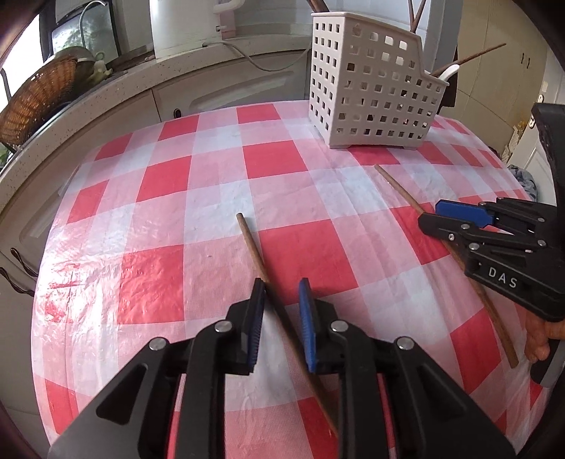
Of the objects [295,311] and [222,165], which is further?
[222,165]

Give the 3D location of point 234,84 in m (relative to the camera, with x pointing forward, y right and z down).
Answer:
(0.401, -0.106, -0.334)

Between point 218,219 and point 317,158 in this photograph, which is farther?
point 317,158

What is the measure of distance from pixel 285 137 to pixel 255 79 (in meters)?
0.332

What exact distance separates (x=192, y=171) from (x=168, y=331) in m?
0.149

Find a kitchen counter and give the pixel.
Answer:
(105, 95)

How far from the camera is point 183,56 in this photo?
253 millimetres

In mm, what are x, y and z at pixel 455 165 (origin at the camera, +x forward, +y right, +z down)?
(228, 248, -96)

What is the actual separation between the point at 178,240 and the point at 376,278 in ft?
0.471

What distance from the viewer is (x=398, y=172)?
7.98 inches

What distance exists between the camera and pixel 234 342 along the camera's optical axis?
0.074m

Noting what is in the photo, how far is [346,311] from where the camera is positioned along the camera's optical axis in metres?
0.123

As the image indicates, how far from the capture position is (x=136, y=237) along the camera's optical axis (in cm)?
15.1

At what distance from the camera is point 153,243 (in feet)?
0.487

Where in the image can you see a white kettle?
(176, 25)

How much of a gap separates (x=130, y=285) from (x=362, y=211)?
0.620 ft

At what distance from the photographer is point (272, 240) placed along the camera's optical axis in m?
0.152

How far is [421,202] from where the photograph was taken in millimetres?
178

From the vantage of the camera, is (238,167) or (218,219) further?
(238,167)

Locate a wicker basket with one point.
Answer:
(31, 102)
